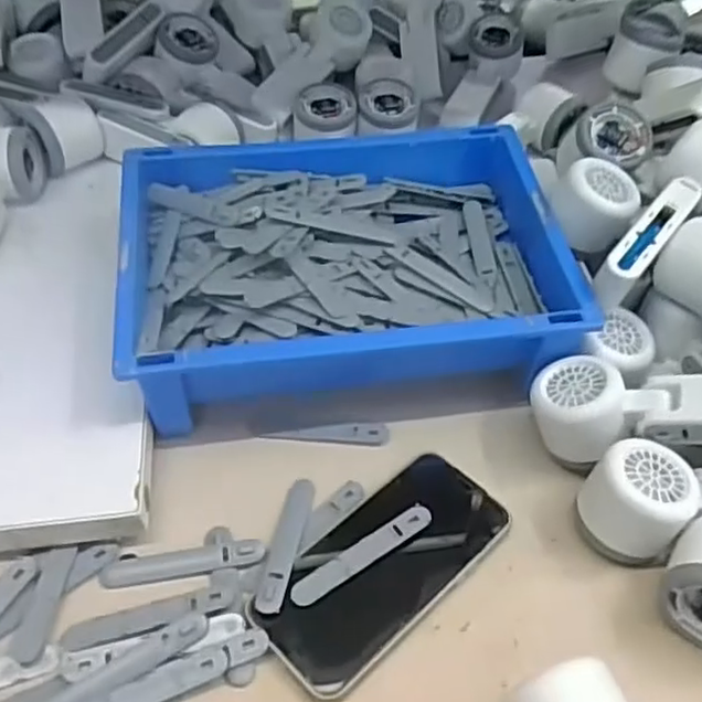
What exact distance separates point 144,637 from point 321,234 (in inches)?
11.06

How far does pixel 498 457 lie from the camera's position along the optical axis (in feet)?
1.599

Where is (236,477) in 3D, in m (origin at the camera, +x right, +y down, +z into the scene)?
(-0.076, 0.084, 0.478)

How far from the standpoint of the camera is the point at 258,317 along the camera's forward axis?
0.476 m

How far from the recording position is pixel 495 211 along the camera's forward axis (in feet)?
1.928

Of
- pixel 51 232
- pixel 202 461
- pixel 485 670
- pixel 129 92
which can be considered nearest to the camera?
pixel 485 670

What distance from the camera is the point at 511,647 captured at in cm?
40.5

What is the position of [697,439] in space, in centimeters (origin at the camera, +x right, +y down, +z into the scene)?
(20.7, 5.3, 43.2)

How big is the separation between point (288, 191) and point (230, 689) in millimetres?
334

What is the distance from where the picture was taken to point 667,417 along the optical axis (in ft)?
1.428

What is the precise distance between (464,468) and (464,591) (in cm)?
8.4

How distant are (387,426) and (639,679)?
0.212 metres

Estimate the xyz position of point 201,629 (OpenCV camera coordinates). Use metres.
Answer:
(-0.083, 0.154, 0.400)

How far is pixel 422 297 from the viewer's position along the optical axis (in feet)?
1.653

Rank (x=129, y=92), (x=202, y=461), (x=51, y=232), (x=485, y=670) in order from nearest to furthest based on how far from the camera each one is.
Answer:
(x=485, y=670) → (x=202, y=461) → (x=51, y=232) → (x=129, y=92)

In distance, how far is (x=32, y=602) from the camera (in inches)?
16.21

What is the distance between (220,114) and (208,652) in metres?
0.468

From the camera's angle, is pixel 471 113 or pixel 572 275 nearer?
pixel 572 275

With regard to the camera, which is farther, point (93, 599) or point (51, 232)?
point (51, 232)

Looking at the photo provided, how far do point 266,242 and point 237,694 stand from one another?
0.277 m

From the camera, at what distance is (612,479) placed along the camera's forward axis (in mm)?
418

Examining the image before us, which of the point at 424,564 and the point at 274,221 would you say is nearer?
the point at 424,564

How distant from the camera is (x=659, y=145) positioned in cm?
55.1
